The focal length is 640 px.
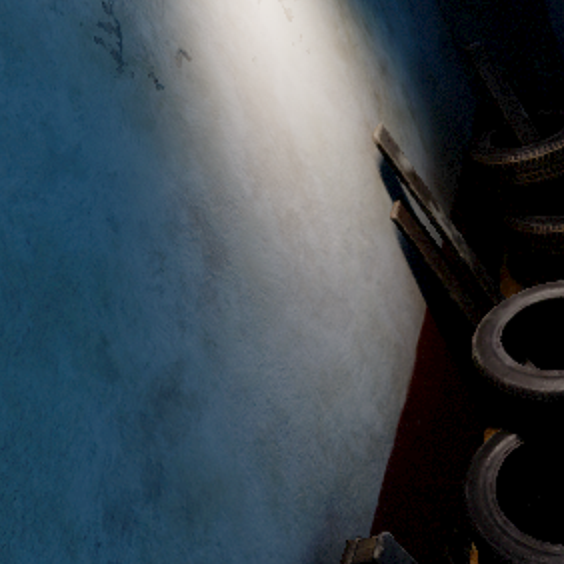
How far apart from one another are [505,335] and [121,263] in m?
1.94

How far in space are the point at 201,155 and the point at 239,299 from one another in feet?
1.45

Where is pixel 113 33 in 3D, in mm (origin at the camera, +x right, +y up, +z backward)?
(-461, 672, -1610)

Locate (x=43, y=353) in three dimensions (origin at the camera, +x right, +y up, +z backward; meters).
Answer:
(-0.49, -0.13, -1.33)

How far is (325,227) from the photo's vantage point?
250 centimetres

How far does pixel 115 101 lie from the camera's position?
1.59m

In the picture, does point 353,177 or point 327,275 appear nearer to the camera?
point 327,275

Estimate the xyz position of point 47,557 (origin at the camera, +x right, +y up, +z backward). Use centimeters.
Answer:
(-44, -49, -130)

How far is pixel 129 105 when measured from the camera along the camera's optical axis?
1.63 meters

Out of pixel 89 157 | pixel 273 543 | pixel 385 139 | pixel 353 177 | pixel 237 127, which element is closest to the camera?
pixel 89 157

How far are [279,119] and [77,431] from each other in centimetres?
137

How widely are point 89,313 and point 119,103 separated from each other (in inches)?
21.8

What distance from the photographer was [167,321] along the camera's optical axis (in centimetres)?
166

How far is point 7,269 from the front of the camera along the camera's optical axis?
4.17 ft

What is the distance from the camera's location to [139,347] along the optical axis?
157 cm

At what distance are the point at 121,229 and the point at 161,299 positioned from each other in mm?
212

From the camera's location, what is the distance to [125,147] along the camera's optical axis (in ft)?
5.25

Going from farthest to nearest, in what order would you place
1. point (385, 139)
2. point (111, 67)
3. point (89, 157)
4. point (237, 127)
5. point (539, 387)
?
point (385, 139) > point (539, 387) > point (237, 127) > point (111, 67) > point (89, 157)

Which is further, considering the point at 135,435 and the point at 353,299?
the point at 353,299

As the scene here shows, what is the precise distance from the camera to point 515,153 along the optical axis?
3.46 metres

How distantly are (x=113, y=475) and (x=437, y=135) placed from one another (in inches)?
128

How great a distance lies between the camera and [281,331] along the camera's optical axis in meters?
2.12

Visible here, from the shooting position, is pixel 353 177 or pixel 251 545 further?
pixel 353 177
